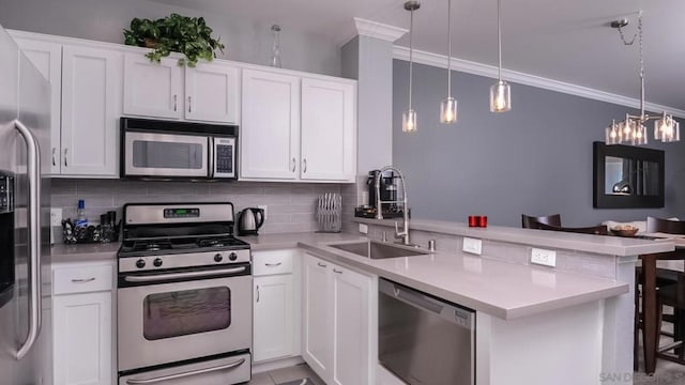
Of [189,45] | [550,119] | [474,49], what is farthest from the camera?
[550,119]

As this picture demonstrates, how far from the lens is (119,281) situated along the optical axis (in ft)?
6.89

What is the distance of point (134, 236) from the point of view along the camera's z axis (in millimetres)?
2549

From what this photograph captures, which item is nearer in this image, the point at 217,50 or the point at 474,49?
the point at 217,50

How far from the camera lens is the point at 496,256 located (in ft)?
6.35

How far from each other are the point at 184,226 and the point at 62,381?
1092 mm

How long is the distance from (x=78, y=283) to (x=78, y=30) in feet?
5.83

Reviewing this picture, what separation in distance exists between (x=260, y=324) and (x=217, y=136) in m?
1.33

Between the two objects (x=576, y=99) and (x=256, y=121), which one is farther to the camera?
(x=576, y=99)

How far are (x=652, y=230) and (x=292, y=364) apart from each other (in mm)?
3747

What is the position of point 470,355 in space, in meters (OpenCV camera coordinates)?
(0.43, 0.55, 1.27)

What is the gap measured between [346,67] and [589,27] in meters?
2.12

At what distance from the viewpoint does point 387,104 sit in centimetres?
333

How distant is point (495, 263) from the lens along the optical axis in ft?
6.09

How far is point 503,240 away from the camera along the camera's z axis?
188 cm

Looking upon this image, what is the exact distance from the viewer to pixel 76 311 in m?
2.06

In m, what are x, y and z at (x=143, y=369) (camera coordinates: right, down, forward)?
(-1.14, 1.02, 2.16)

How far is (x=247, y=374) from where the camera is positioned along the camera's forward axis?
94.7 inches

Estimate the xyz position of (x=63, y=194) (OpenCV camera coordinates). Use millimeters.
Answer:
(-1908, 11, 2564)

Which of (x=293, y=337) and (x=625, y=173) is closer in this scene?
(x=293, y=337)

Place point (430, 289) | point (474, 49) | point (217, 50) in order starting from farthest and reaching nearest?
point (474, 49) > point (217, 50) > point (430, 289)

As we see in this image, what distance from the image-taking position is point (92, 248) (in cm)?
226

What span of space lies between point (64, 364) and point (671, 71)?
6256mm
